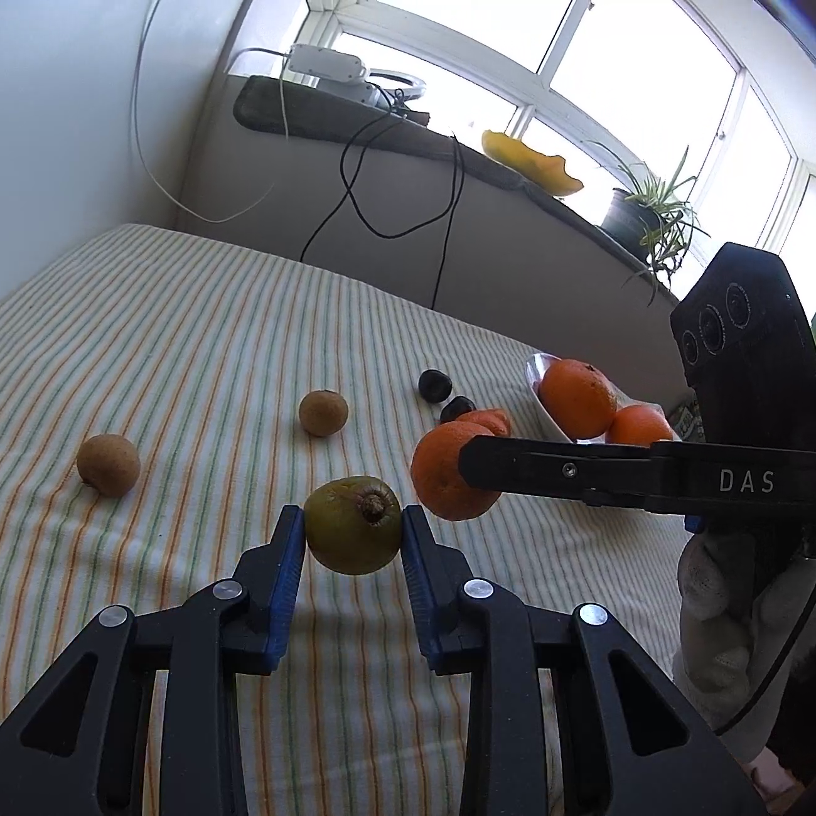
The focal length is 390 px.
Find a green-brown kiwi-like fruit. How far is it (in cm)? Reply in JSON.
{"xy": [353, 526], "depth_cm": 11.2}
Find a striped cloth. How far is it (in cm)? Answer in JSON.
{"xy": [172, 352], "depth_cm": 21.1}
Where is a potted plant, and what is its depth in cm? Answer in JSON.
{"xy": [649, 208], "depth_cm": 44.2}
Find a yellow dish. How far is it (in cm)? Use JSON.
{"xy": [533, 164], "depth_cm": 44.6}
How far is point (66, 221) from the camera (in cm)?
22.7
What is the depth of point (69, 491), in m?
0.127
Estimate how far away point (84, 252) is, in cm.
25.2
